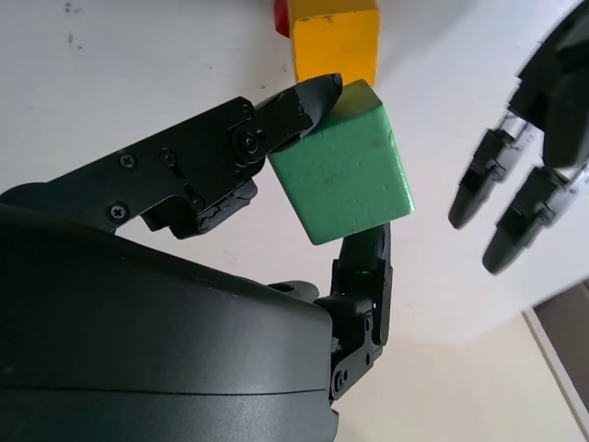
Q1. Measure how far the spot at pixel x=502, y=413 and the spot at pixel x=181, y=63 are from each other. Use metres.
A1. 1.001 metres

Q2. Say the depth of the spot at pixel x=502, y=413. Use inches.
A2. 33.8 inches

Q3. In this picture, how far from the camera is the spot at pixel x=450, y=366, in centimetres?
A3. 87.1 centimetres

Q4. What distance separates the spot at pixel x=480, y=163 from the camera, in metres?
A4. 0.288 metres

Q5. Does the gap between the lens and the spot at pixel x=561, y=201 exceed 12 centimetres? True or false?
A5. true

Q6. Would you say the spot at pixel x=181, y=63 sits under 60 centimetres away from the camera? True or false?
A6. true

